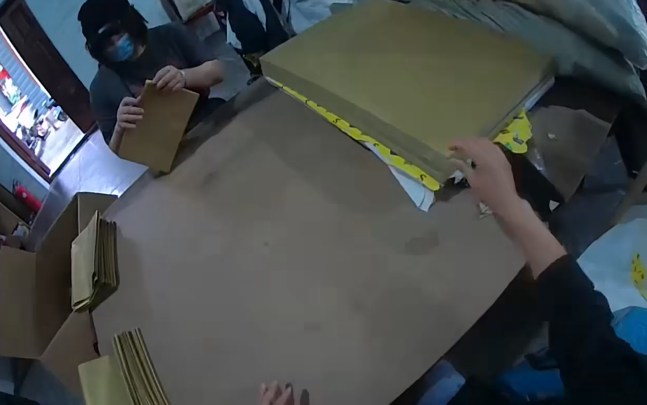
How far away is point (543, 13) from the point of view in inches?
23.87

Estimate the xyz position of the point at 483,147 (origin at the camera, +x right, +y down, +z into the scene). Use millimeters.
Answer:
(225, -82, 413)

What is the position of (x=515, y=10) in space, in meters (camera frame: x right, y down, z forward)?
(0.513, -0.552, 0.659)

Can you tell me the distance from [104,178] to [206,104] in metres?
1.66

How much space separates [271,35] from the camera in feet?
3.79

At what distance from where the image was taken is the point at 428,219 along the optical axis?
0.58 meters

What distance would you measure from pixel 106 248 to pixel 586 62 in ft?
4.70

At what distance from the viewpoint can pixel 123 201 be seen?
90.2 centimetres

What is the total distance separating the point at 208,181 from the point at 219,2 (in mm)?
816

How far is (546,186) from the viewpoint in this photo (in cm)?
53.1

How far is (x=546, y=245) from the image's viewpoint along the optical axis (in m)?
0.35

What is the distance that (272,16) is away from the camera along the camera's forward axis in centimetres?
113.0

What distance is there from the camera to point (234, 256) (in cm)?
71.5

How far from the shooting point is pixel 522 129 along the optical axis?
1.851ft

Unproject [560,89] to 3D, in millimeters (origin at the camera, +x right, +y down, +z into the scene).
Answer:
(605, -310, 633)
